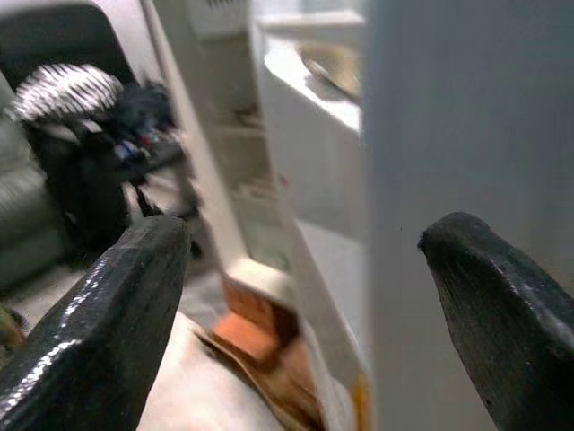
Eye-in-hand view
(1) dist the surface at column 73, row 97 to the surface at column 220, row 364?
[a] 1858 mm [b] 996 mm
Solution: b
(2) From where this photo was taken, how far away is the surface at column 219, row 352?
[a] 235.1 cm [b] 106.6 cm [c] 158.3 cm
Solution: b
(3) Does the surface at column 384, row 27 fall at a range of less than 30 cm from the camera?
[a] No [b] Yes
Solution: b
